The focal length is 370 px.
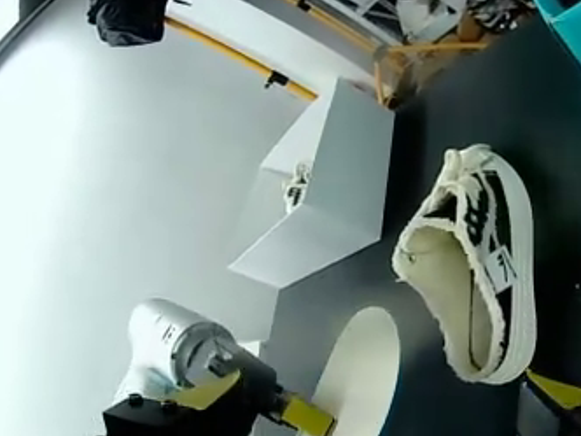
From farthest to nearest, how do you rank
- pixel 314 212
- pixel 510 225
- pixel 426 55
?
pixel 426 55, pixel 314 212, pixel 510 225

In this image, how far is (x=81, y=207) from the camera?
4.943 feet

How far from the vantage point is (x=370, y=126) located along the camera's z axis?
0.642 m

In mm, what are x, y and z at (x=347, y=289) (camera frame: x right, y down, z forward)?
(92, 118, 594)

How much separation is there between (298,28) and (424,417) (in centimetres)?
230.5

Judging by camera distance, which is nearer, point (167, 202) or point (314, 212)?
point (314, 212)

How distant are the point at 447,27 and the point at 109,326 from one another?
256.7 cm

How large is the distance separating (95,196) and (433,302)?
5.376 feet

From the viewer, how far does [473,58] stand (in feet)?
1.722

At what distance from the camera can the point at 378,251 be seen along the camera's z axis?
555 millimetres

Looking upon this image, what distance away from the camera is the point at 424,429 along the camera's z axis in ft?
1.072

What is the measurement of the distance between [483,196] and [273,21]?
7.206 feet

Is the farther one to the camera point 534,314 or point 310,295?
point 310,295

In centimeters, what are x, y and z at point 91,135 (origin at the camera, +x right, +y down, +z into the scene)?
(-101.5, -41.6, 162.1)

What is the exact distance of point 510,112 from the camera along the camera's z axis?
399 millimetres

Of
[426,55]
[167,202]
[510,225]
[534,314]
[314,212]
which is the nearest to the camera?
[534,314]

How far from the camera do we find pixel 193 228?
1732 mm

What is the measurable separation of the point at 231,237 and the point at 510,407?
5.350 ft

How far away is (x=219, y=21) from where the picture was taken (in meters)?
2.140

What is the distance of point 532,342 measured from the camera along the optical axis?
0.253 metres

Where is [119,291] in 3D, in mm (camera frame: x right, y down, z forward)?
(-767, 293, 1478)

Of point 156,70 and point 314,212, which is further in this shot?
point 156,70

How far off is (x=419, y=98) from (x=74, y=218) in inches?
59.24
